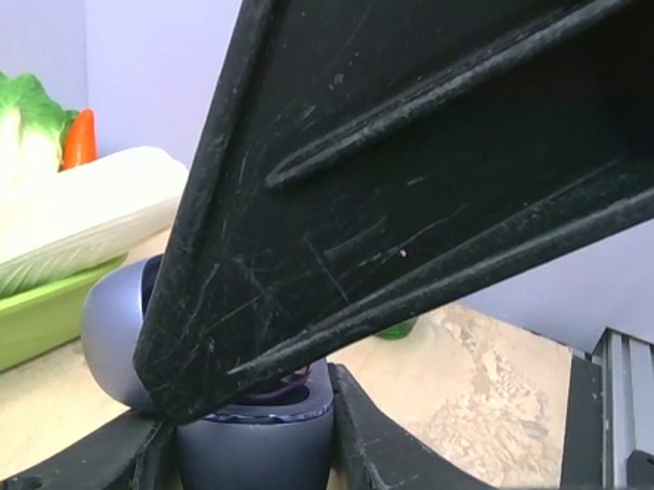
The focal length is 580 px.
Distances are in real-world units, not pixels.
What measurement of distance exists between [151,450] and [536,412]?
494 mm

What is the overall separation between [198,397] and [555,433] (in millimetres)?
487

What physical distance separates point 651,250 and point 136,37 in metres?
0.643

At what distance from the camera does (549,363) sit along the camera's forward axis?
0.580 metres

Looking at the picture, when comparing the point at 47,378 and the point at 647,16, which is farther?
the point at 47,378

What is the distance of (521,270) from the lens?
72 mm

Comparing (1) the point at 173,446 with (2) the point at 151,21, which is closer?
(1) the point at 173,446

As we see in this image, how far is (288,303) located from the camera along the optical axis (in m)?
0.077

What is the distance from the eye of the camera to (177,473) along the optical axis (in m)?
0.094

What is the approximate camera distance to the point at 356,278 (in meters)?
0.077

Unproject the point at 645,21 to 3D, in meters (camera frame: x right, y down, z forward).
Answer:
(0.035, -0.024, 0.066)

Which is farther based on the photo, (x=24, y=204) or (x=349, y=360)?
(x=349, y=360)

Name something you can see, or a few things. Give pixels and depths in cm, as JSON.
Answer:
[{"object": "purplish-blue charging case", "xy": [256, 468], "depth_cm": 8.8}]

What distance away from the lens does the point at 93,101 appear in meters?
0.798

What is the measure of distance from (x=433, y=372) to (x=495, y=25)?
1.601 ft

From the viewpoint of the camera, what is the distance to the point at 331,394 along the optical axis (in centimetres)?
10.1

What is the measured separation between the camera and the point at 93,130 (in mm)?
535

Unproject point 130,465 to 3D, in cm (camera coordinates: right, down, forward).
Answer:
(-2.7, 3.0, 7.4)
